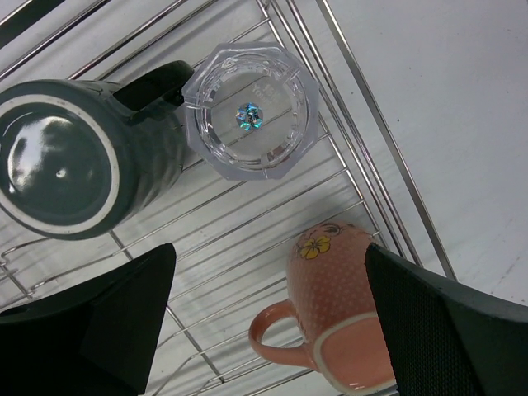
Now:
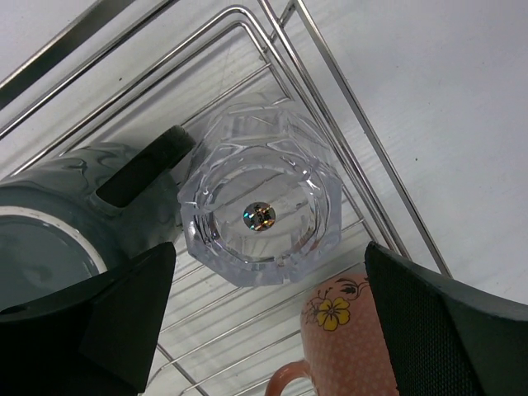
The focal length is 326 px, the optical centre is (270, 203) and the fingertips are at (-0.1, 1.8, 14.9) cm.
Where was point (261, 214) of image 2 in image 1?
[251, 114]
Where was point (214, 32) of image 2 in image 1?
out of view
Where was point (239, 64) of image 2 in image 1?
[244, 25]
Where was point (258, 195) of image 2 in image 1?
[249, 97]
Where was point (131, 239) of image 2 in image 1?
[141, 149]
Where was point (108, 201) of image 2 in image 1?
[123, 103]
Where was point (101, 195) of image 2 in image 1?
[118, 97]
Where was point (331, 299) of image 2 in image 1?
[314, 237]
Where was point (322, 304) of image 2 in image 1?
[307, 242]
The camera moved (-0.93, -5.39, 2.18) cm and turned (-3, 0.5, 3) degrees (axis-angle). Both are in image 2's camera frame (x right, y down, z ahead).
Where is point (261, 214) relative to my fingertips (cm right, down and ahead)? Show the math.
Match in image 1: (251, 114)
Lens distortion: small
Corrected for the turn = (251, 114) rotated by (3, -0.5, -3) degrees = (243, 97)
Disparity in y = 97 - 214 = -117 px
Pixels from centre = 97 - 203 = -106 px
Depth = (focal length × move down - pixels from centre × move ahead) / disparity = (326 × (-5.39) - (-106) × 2.18) / (-117) = (-1757.14 - (-231.08)) / (-117) = -1526.06 / (-117) = 13.0 cm
Right of the camera = (x - centre x) × depth / focal length = (261 - 270) × 13.0 / 326 = -0.4 cm
Down from the camera = (y - centre y) × depth / focal length = (214 - 203) × 13.0 / 326 = 0.4 cm
Offset = (right, down, depth) - fingertips = (-0.4, 0.4, 13.0) - (-0.1, 1.8, 14.9) = (-0.3, -1.4, -1.9) cm
Between the fingers? no
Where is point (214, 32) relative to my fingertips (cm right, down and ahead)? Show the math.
Match in image 1: out of view, so can't triangulate
Depth by eye ≈ 20.7 cm
Right of the camera = (x - centre x) × depth / focal length = (214 - 270) × 20.7 / 326 = -3.6 cm
Down from the camera = (y - centre y) × depth / focal length = (32 - 203) × 20.7 / 326 = -10.9 cm
Offset = (right, down, depth) - fingertips = (-3.6, -10.9, 20.7) - (-0.1, 1.8, 14.9) = (-3.5, -12.7, 5.8) cm
Between the fingers? no
